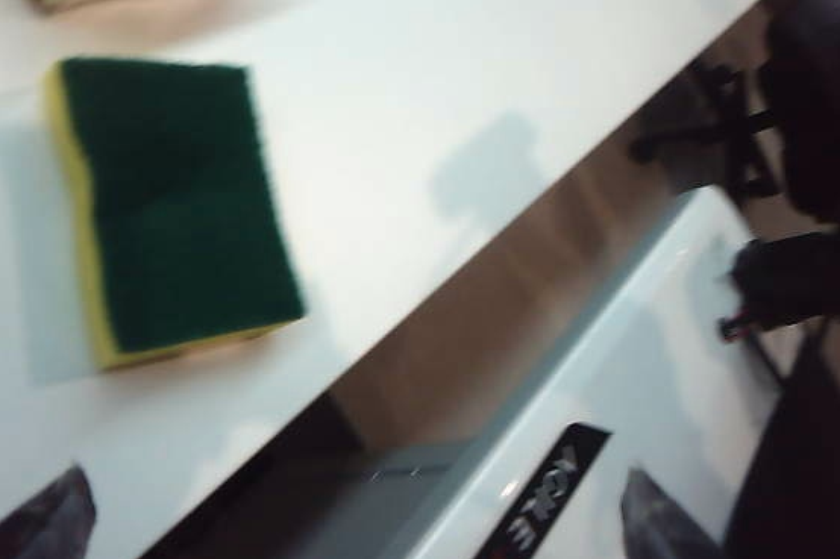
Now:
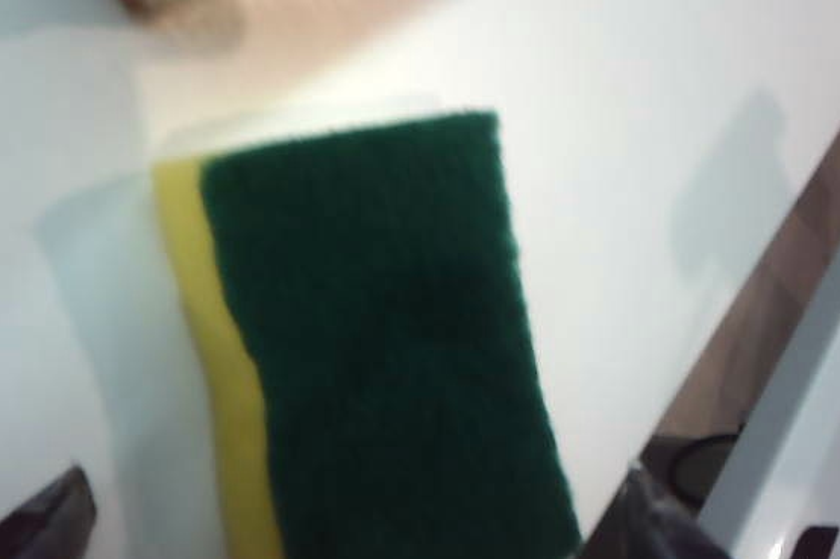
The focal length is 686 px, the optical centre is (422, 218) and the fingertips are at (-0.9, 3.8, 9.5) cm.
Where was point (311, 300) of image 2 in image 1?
[122, 136]
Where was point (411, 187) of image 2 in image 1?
[187, 95]
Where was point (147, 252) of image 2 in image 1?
[38, 125]
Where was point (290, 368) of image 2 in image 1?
[107, 166]
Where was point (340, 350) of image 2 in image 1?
[139, 167]
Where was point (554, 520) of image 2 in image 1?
[283, 296]
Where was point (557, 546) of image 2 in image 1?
[284, 310]
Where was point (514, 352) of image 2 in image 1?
[260, 198]
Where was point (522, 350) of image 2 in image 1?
[265, 198]
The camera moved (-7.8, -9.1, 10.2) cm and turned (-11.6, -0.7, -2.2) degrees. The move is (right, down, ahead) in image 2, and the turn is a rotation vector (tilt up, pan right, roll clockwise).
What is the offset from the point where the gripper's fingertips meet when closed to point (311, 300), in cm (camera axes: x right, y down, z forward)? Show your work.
Match in image 1: (122, 136)
Lens distortion: small
Corrected for the turn = (122, 136) rotated by (11.6, 0.7, 2.2) degrees = (124, -22)
Shift in y = -22 - 300 = -322 px
Pixels from centre = -22 - 218 = -240 px
Depth = (focal length * move down - pixels from centre * move ahead) / shift = (686 * (-9.1) - (-240) * 10.2) / (-322) = (-6242.6 - (-2448)) / (-322) = -3794.6 / (-322) = 11.8 cm
Right of the camera = (x - centre x) * depth / focal length = (311 - 422) * 11.8 / 686 = -1.9 cm
Down from the camera = (y - centre y) * depth / focal length = (300 - 218) * 11.8 / 686 = 1.4 cm
From the fingertips = (right, down, depth) - fingertips = (-1.9, 1.4, 11.8) - (-0.9, 3.8, 9.5) = (-1.0, -2.4, 2.3) cm
Between the fingers? no
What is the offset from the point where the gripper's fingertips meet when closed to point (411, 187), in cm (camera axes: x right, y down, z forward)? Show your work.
Match in image 1: (187, 95)
Lens distortion: small
Corrected for the turn = (187, 95) rotated by (11.6, 0.7, 2.2) degrees = (190, -65)
Shift in y = -65 - 187 = -252 px
Pixels from centre = -65 - 218 = -283 px
Depth = (focal length * move down - pixels from centre * move ahead) / shift = (686 * (-9.1) - (-283) * 10.2) / (-252) = (-6242.6 - (-2886.6)) / (-252) = -3356 / (-252) = 13.3 cm
Right of the camera = (x - centre x) * depth / focal length = (411 - 422) * 13.3 / 686 = -0.2 cm
Down from the camera = (y - centre y) * depth / focal length = (187 - 218) * 13.3 / 686 = -0.6 cm
From the fingertips = (right, down, depth) - fingertips = (-0.2, -0.6, 13.3) - (-0.9, 3.8, 9.5) = (0.7, -4.4, 3.8) cm
Between the fingers? no
